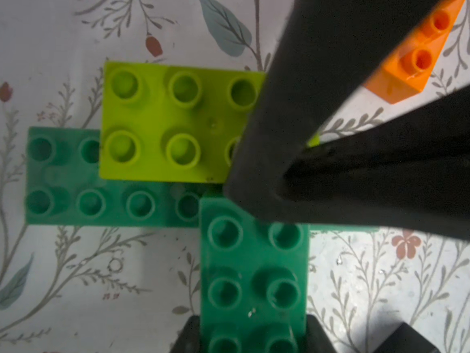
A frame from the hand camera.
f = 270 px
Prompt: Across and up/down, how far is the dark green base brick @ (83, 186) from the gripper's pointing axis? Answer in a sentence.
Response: Shift 6.2 cm to the left and 4.0 cm up.

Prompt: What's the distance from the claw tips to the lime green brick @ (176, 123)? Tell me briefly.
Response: approx 7.0 cm

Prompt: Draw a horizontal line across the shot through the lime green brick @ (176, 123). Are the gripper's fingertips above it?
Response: No.

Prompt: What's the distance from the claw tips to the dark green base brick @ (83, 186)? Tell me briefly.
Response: approx 7.7 cm

